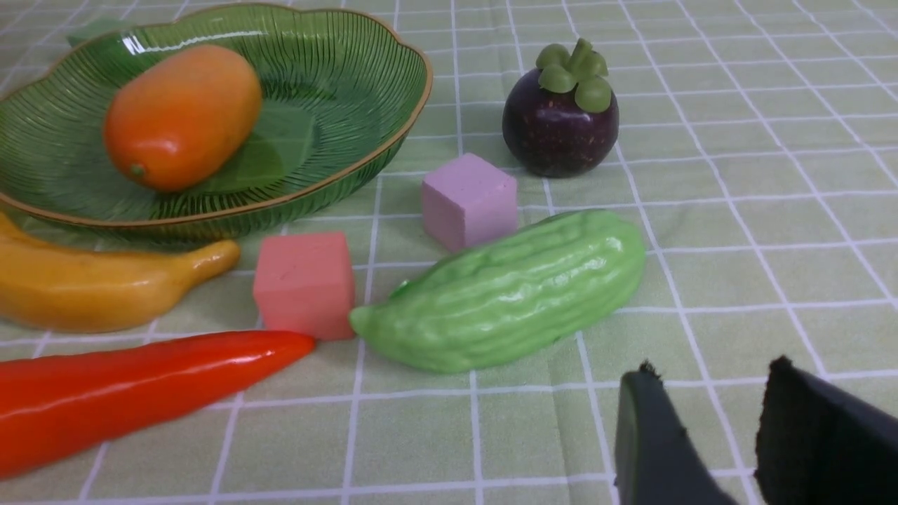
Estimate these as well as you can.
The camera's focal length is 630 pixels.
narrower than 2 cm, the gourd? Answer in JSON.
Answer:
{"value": false}
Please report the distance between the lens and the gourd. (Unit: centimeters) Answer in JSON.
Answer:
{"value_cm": 24.6}
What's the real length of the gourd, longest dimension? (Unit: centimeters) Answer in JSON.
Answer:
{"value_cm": 12.1}
